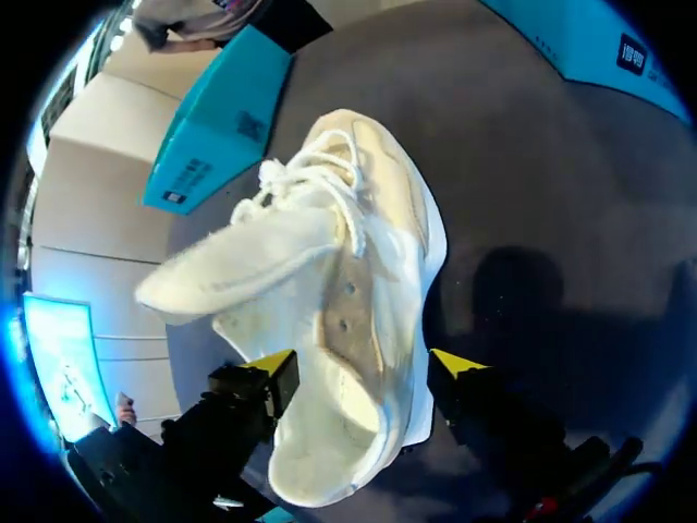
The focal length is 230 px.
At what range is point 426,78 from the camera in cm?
18.0

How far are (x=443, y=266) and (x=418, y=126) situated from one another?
0.132 meters

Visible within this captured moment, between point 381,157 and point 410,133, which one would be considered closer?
point 381,157

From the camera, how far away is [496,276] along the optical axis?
0.145 metres

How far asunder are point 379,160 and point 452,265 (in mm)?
91

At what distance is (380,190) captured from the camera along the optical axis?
0.127 metres

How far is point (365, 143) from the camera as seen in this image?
13.6 cm

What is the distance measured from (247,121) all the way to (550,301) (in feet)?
1.336

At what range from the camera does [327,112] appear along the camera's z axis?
0.240 meters

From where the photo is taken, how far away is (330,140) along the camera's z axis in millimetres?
130

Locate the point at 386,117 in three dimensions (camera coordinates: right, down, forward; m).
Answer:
(0.023, -0.155, 0.199)

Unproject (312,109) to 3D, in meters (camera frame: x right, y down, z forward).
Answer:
(-0.071, -0.219, 0.256)

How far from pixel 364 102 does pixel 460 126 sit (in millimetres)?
119

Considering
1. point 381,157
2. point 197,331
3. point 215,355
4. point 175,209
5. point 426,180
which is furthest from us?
point 175,209

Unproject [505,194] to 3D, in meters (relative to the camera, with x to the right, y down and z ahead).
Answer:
(0.108, -0.056, 0.144)

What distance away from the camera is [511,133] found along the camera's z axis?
0.140m

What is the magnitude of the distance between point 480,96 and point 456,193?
113 millimetres

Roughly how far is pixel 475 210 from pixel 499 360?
113mm

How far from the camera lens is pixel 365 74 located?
220 mm

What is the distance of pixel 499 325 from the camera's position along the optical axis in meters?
0.140

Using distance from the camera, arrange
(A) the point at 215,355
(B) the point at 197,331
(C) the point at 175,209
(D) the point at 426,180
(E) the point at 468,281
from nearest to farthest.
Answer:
(E) the point at 468,281, (D) the point at 426,180, (A) the point at 215,355, (B) the point at 197,331, (C) the point at 175,209

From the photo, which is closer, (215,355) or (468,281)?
(468,281)

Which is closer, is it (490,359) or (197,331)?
(490,359)
